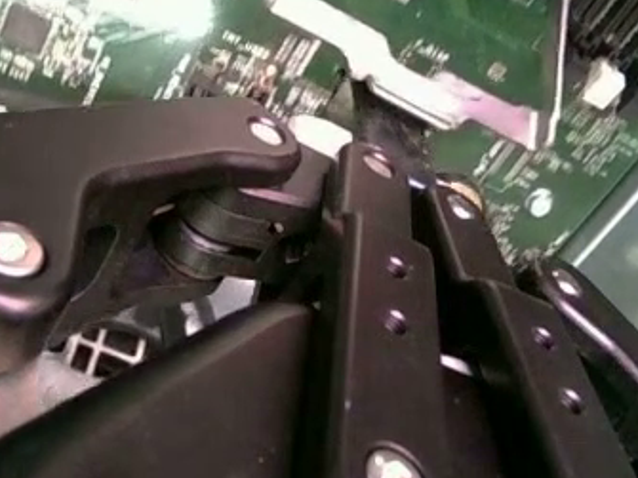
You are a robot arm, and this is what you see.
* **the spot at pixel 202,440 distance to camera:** 6.8 centimeters
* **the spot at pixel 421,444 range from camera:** 6.9 centimeters
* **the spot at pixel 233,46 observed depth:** 19.0 centimeters
